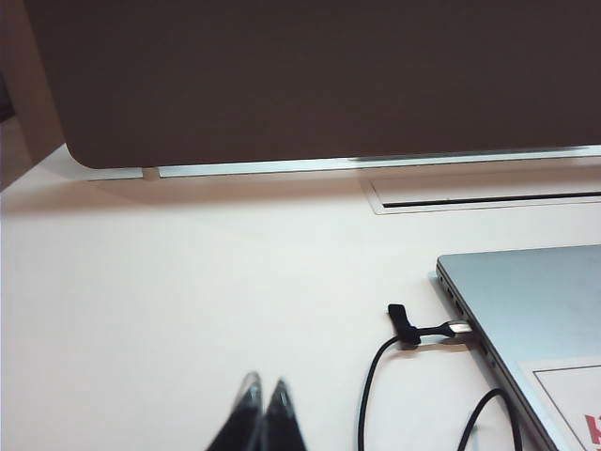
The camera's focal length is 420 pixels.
Is the tool tip left of the laptop?
yes

How far is the laptop beyond where the jaws currently end, along the gripper axis?
7.8 in

